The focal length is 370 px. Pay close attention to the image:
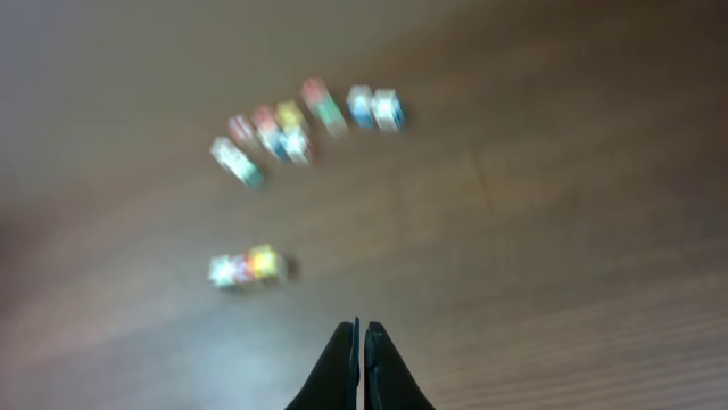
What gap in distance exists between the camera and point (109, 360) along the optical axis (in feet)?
1.676

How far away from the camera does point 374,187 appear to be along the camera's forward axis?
19.45 inches

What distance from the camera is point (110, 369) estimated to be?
502 mm

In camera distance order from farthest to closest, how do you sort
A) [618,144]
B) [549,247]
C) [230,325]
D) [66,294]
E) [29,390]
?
[66,294]
[29,390]
[230,325]
[618,144]
[549,247]

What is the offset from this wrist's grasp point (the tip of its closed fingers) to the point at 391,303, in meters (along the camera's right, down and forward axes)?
(0.035, 0.075, 0.312)

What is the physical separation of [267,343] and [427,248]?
0.719ft

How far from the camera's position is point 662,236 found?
0.344 metres

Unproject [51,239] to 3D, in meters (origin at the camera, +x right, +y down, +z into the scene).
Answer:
(-0.603, 0.070, 0.714)

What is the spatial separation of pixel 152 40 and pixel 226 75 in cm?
12.0

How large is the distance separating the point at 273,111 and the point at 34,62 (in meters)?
0.368

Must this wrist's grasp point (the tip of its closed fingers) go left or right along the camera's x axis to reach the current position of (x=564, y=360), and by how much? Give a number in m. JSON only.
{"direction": "right", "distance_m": 0.182}

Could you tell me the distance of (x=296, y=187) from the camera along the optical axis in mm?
546

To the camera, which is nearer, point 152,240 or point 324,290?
point 324,290

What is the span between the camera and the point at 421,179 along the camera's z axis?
18.65 inches

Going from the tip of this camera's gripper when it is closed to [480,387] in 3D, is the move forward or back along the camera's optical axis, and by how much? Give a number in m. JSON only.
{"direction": "forward", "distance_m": 0.242}

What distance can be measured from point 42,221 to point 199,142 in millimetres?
394

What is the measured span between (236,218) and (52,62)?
382mm

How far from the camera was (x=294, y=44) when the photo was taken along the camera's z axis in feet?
2.029

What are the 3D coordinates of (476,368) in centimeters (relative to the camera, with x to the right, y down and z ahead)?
(10.9, 15.5, 34.6)

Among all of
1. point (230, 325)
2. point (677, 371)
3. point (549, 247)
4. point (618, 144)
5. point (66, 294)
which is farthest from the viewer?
point (66, 294)

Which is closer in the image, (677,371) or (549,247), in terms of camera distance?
(677,371)

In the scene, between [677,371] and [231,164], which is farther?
[231,164]

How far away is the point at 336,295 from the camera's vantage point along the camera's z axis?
436 millimetres

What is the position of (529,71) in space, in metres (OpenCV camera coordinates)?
(0.230, -0.180, 0.498)

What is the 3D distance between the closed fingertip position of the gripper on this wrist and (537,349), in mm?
307

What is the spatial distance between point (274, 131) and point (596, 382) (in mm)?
506

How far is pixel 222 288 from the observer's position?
1.646 ft
